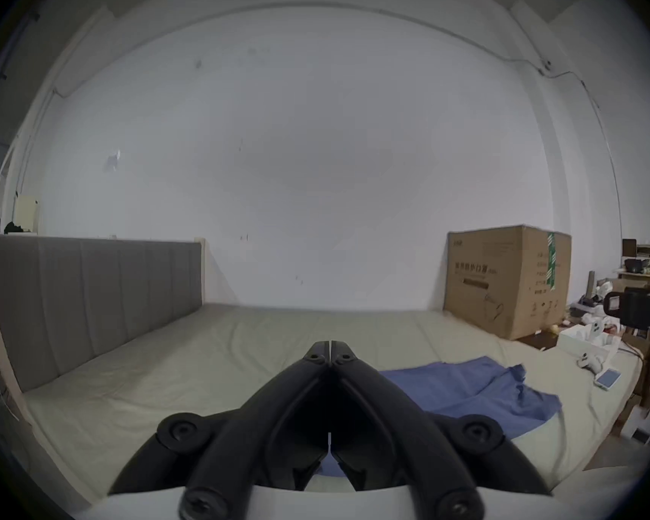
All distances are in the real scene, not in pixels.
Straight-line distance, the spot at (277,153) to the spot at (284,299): 865 millimeters.
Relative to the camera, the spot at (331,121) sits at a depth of 1165 millimeters.
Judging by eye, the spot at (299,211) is 1201 millimeters from the camera.
